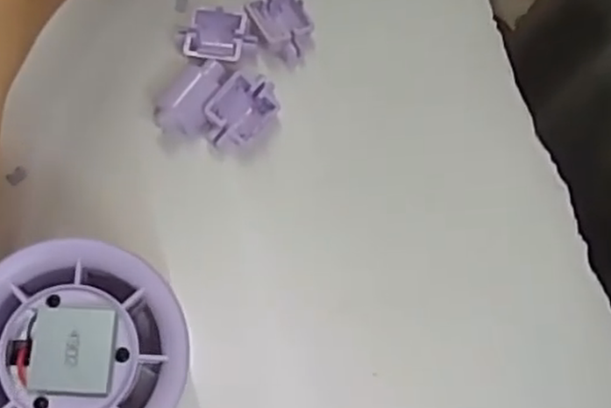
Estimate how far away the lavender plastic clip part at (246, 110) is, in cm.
24.3
